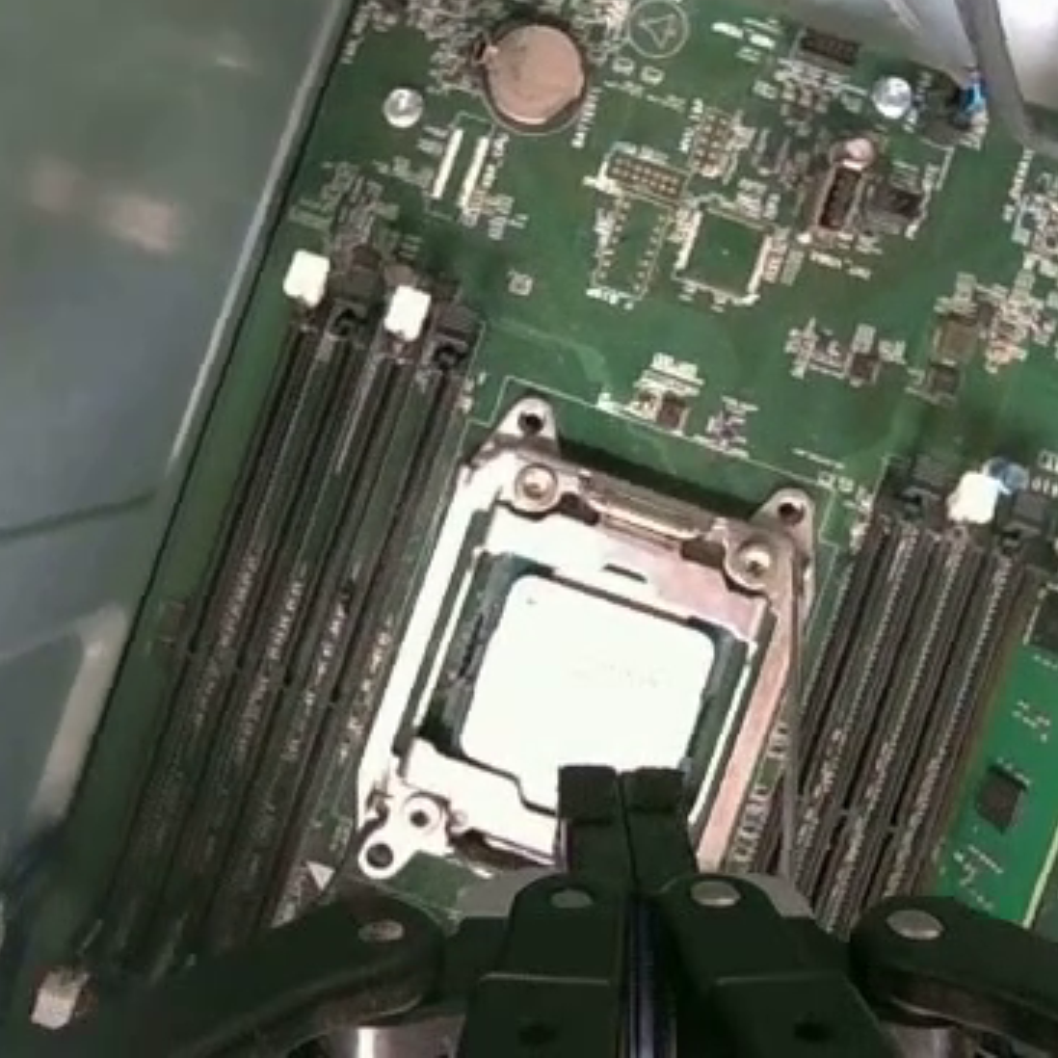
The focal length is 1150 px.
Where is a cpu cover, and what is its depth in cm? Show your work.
Position in the image: (646, 510)
Opposite edges: (408, 621), (769, 745)
Size in pixels = √((769 − 408)² + (745 − 621)²) = 382 px
Real size ≈ 7.7 cm
Depth = focal length × real size / size in pixels = 1150 × 7.7 / 382 = 23.2 cm
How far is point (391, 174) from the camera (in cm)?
23.6
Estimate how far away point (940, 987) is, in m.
0.10
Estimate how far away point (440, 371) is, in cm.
22.8
